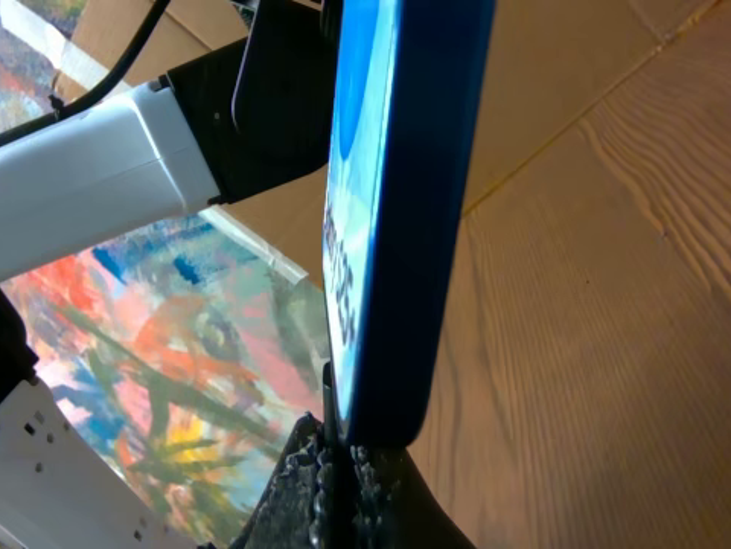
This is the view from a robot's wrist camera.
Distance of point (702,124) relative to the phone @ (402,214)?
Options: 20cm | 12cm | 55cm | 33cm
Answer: 55cm
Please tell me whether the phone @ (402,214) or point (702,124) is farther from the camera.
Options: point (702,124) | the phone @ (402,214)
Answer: point (702,124)
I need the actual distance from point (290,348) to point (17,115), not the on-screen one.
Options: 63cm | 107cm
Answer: 63cm
